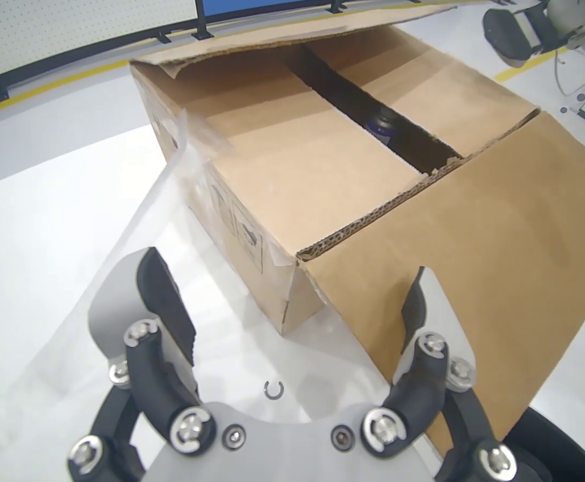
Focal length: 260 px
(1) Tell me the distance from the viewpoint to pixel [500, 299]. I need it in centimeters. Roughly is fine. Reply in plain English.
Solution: Measured from the camera, pixel [500, 299] is 13cm away.
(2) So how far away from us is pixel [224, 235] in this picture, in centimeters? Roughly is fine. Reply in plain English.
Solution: Pixel [224, 235] sits 23cm from the camera.
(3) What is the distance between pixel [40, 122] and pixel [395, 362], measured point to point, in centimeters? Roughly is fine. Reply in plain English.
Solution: The distance separating pixel [40, 122] and pixel [395, 362] is roughly 211cm.
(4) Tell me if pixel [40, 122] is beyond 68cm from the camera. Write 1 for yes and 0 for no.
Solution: 1
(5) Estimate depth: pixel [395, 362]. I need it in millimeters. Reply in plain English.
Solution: In this image, the depth of pixel [395, 362] is roughly 115mm.
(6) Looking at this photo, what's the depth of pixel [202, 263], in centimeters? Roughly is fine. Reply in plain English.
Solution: The camera is separated from pixel [202, 263] by 30cm.
